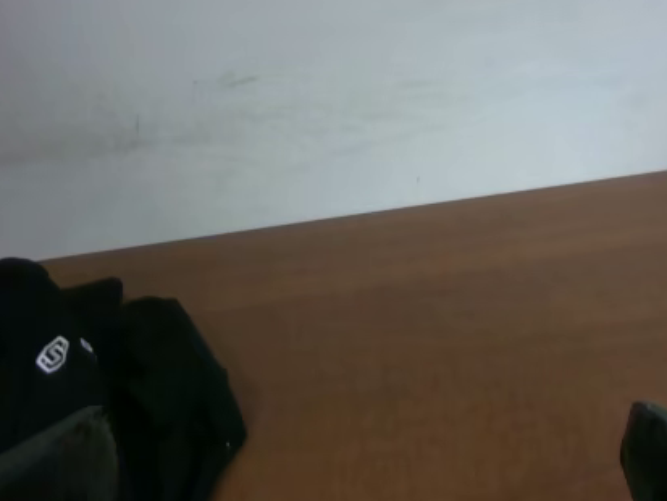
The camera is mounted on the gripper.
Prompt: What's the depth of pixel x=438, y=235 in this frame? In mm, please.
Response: The depth of pixel x=438, y=235 is 561 mm.

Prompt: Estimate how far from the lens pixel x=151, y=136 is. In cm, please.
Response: From the lens, pixel x=151, y=136 is about 56.3 cm away.

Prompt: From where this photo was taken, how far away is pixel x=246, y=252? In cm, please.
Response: Along the camera's viewing axis, pixel x=246, y=252 is 57.8 cm out.

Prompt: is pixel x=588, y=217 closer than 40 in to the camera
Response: yes

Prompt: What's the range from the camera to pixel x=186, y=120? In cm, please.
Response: Seen from the camera, pixel x=186, y=120 lies at a depth of 55.7 cm.

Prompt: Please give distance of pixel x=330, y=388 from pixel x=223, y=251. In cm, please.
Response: Going straight from pixel x=330, y=388 to pixel x=223, y=251 covers 25.2 cm.

